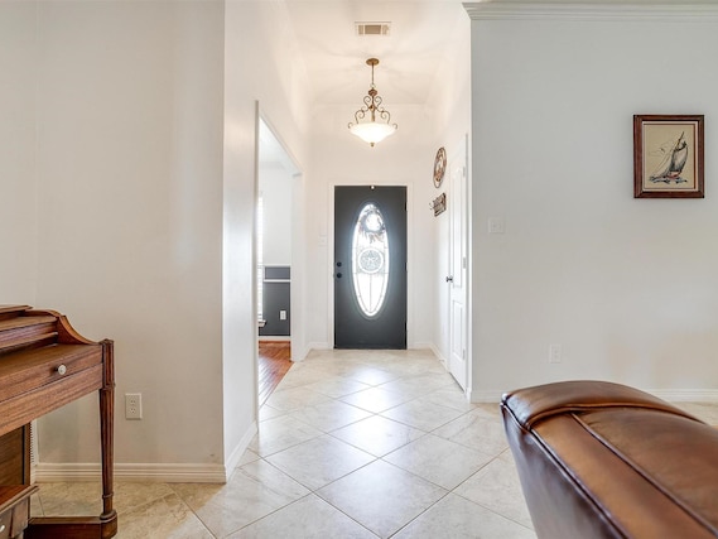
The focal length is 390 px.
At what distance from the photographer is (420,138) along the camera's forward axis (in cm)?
464

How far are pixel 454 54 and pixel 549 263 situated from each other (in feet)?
6.42

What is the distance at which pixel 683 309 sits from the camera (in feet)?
9.06

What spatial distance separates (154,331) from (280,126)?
187 centimetres

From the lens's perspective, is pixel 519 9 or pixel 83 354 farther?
pixel 519 9

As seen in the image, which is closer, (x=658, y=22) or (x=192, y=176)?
(x=192, y=176)

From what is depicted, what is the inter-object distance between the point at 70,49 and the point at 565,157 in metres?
2.99

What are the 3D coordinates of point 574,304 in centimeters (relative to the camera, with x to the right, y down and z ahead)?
(156, 26, 278)

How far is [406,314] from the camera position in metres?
4.65

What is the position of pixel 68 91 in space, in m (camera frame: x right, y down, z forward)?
(-1.34, -0.82, 1.83)

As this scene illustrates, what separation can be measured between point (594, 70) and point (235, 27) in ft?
8.14

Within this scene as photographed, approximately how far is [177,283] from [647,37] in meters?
3.54

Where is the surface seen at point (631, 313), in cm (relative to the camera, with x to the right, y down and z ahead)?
(198, 32, 277)

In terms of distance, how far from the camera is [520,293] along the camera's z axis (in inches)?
110

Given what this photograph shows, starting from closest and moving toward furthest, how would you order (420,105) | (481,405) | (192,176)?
(192,176) < (481,405) < (420,105)

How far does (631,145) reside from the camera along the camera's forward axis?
109 inches

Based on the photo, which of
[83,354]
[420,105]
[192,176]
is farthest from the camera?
[420,105]

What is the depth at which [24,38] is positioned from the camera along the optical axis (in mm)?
1781

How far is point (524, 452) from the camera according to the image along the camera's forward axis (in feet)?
1.88

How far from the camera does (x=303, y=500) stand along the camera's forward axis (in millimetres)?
1670

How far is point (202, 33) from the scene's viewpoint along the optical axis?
5.92 ft

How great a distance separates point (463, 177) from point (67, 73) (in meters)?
2.48

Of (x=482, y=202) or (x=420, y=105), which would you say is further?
(x=420, y=105)
